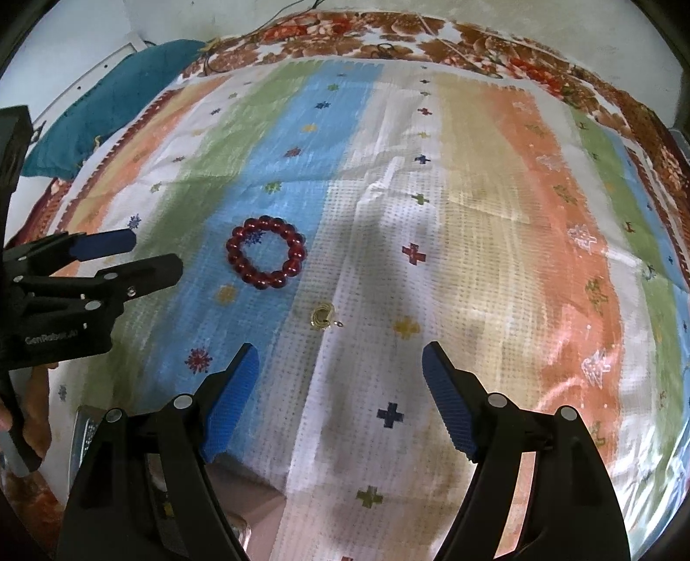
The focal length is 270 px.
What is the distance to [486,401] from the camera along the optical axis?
0.073 metres

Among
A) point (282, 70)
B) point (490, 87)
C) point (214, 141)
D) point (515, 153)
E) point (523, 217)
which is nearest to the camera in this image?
point (523, 217)

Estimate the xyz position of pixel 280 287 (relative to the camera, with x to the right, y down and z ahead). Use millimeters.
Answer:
(-49, 5, 200)

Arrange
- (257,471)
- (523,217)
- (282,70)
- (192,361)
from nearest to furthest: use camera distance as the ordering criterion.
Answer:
1. (257,471)
2. (192,361)
3. (523,217)
4. (282,70)

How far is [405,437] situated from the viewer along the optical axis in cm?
14.1

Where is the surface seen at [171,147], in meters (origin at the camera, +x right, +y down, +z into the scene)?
(-0.278, -0.214, 0.324)

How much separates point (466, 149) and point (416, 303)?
0.659 ft

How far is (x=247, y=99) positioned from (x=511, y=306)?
476 mm

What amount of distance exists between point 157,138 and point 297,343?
46.9cm

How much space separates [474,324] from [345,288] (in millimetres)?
97

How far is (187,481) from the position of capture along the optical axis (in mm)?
42

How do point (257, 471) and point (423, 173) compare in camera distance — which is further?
point (423, 173)

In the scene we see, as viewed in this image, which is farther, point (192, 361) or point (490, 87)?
point (490, 87)

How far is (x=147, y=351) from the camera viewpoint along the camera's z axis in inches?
7.06

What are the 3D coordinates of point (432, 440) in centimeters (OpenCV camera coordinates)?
(5.4, 9.9, 13.8)

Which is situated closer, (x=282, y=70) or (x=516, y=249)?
(x=516, y=249)

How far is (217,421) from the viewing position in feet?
0.235

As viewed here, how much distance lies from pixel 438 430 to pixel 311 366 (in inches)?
3.65

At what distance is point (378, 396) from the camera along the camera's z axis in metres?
0.156

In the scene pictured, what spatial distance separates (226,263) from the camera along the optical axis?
21.6 centimetres

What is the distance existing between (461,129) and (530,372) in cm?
28.6

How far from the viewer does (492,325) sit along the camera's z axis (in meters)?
0.171

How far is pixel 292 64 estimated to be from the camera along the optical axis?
428mm
